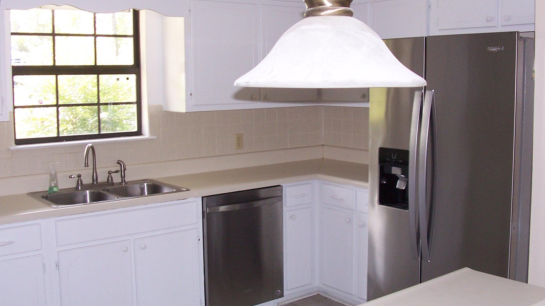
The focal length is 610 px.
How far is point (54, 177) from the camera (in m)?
3.655
